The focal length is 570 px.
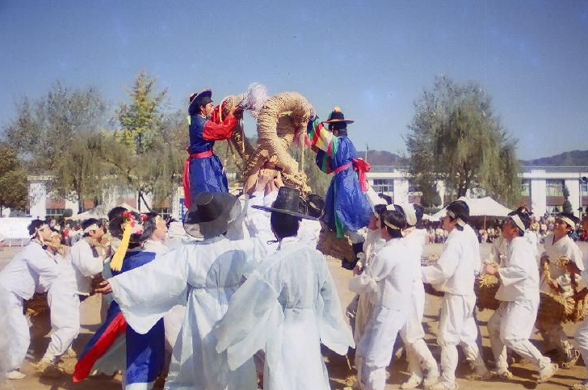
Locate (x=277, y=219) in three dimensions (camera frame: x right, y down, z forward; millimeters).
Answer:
(-114, 168, 3931)

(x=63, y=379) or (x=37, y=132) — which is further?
(x=37, y=132)

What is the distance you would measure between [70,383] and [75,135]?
24339mm

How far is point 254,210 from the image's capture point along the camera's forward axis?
20.9ft

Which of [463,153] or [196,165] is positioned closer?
[196,165]

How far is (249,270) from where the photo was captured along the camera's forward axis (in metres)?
3.92

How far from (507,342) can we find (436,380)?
35.7 inches

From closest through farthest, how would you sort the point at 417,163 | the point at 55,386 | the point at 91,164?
the point at 55,386
the point at 91,164
the point at 417,163

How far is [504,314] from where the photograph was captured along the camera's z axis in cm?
639

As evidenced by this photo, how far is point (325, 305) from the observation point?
414 cm

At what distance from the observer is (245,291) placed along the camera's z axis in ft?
12.0

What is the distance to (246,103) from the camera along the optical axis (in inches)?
266

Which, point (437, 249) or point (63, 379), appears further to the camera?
point (437, 249)

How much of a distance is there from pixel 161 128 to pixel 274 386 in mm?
26981

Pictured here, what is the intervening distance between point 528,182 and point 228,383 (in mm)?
52659

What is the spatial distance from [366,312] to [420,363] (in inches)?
32.4

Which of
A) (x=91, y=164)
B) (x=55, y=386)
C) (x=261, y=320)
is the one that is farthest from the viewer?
(x=91, y=164)

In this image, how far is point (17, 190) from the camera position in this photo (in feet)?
94.7

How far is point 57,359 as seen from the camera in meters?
6.50

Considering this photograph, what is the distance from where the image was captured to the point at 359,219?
693 cm

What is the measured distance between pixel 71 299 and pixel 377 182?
1894 inches

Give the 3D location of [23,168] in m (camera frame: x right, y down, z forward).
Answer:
(-13.87, -1.36, 29.27)

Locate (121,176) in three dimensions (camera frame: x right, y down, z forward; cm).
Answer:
(-827, -89, 2734)
